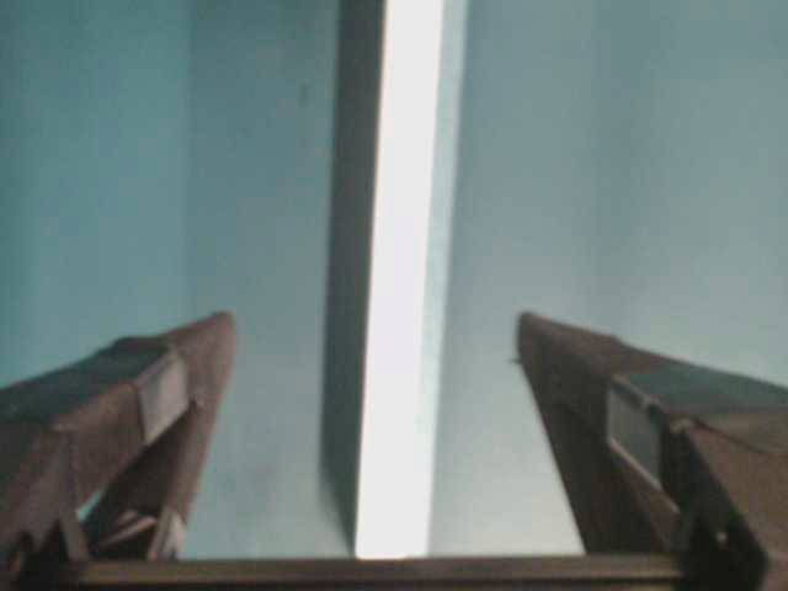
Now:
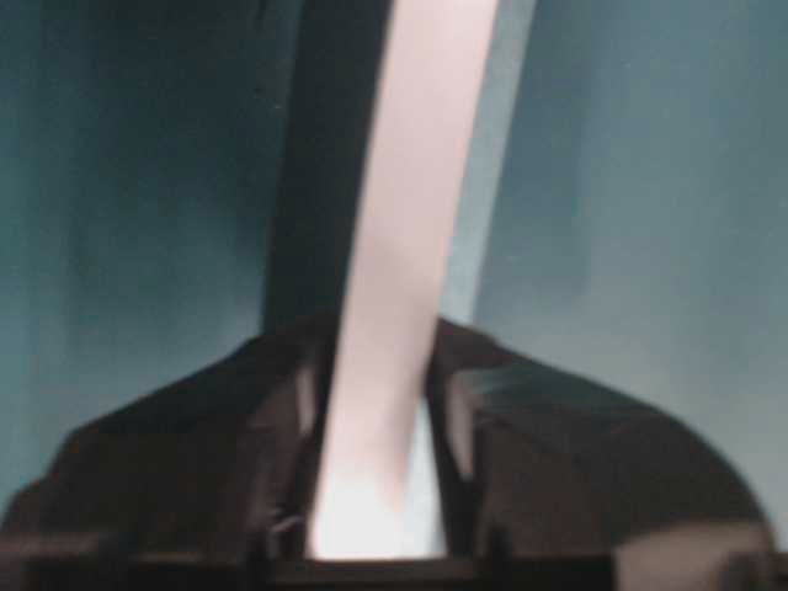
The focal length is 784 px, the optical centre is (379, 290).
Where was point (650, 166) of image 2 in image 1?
[553, 167]
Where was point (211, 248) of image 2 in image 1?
[288, 242]
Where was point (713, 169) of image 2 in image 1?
[593, 165]
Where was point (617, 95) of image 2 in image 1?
[526, 126]
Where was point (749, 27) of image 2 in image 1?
[602, 76]
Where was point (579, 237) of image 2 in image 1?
[514, 215]
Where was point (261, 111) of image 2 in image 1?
[312, 157]
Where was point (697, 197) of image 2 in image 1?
[586, 183]
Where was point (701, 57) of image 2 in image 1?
[575, 97]
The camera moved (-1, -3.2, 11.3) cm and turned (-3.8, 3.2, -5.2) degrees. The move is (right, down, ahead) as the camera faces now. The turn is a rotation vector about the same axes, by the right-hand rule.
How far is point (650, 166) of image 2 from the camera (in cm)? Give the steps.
In image 1: (553, 167)
Lens distortion: small
Without the rotation = (553, 167) rotated by (3.8, -3.2, 5.2) degrees = (522, 129)
Parallax in x = 522 - 650 = -128 px
Pixels from centre = 522 - 379 = 143 px
Depth = (focal length × move right - pixels from centre × move ahead) / parallax = (784 × (-1) - 143 × 11.3) / (-128) = (-784 - 1615.9) / (-128) = -2399.9 / (-128) = 18.7 cm
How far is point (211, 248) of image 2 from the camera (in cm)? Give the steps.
In image 1: (288, 242)
Lens distortion: small
Without the rotation = (288, 242) rotated by (3.8, -3.2, 5.2) degrees = (250, 179)
Parallax in y = 179 - 248 = -69 px
Pixels from centre = 179 - 290 = -111 px
Depth = (focal length × move down - pixels from centre × move ahead) / parallax = (784 × (-3.2) - (-111) × 11.3) / (-69) = (-2508.8 - (-1254.3)) / (-69) = -1254.5 / (-69) = 18.2 cm
